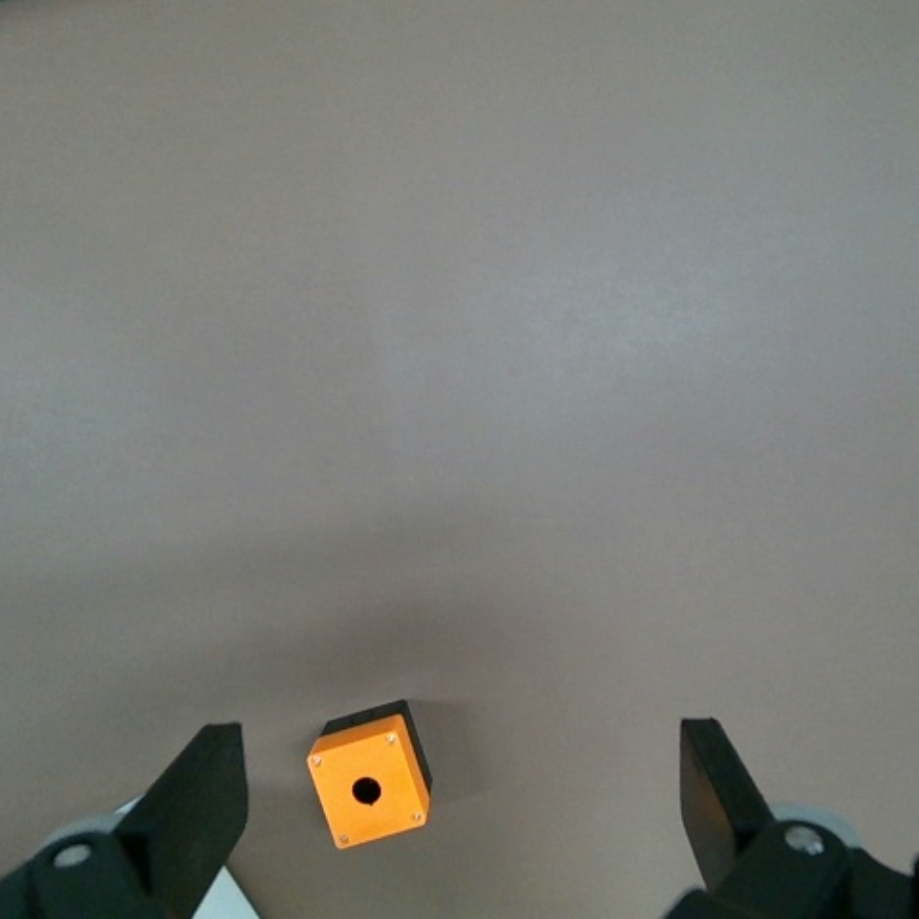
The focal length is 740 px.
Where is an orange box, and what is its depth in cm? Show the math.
Pixel: (368, 766)
Edge pixels: (352, 714), (388, 833)
Span in pixels = √((388 - 352)² + (833 - 714)²) = 124 px
Real span ≈ 9.6 cm
Depth = focal length · real span / span in pixels = 740 · 9.6 / 124 = 57.3 cm
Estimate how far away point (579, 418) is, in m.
0.60
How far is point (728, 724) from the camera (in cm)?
62.3
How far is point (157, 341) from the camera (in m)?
0.59
